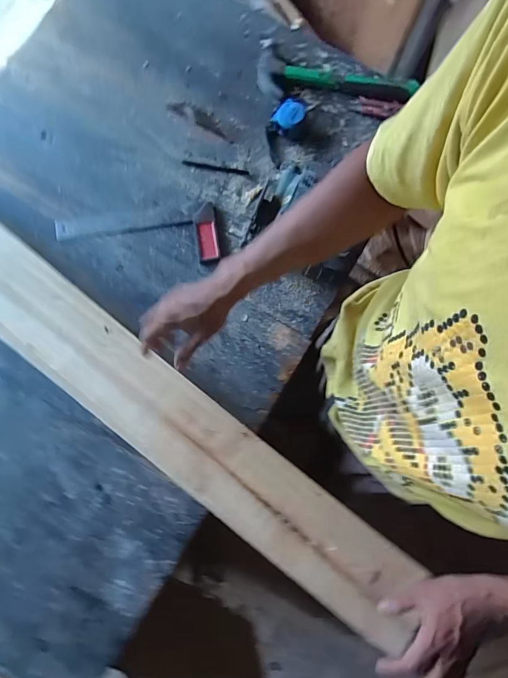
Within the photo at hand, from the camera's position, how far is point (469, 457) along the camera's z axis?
0.940 feet

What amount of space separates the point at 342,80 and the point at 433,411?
80.7 cm

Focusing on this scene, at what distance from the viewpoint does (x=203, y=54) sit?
87.0 cm

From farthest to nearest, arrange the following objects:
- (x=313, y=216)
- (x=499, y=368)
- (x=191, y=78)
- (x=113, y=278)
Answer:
1. (x=191, y=78)
2. (x=113, y=278)
3. (x=313, y=216)
4. (x=499, y=368)

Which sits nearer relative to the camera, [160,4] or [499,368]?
[499,368]

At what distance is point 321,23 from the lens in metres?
1.507

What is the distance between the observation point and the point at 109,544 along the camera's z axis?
1.878ft

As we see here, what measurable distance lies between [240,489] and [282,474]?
7.2 centimetres

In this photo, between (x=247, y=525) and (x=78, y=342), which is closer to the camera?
(x=247, y=525)

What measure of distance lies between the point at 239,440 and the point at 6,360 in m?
0.439

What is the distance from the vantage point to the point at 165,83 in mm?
833

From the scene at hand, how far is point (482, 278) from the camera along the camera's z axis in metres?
0.248

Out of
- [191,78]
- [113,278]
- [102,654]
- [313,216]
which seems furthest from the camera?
[191,78]

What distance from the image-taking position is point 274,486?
1.901ft

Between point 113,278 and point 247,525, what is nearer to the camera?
point 247,525

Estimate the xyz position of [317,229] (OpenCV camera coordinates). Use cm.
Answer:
(7.1, -12.1, 46.9)

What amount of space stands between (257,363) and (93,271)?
0.355 metres

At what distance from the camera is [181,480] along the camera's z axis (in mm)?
572

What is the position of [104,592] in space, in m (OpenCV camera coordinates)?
(-0.243, 0.414, 0.548)

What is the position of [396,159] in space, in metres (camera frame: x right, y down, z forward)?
(0.121, -0.151, 0.364)

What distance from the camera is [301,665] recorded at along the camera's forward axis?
1.181m

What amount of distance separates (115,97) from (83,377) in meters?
0.574

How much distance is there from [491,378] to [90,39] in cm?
100.3
